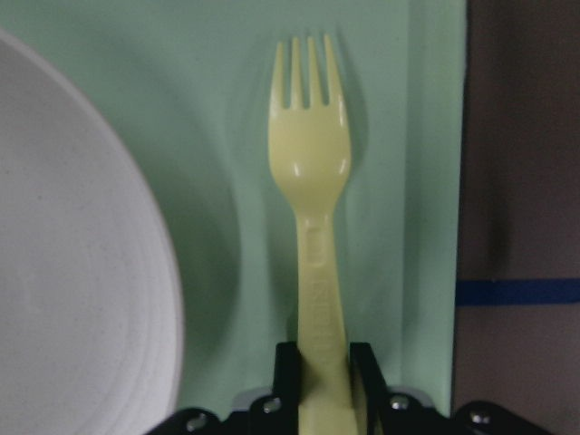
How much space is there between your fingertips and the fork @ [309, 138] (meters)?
Something like 0.088 m.
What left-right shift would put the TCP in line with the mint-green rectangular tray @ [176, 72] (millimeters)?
Best guess: 51 mm left.
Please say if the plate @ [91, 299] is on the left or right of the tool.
Left, as far as I can tell.
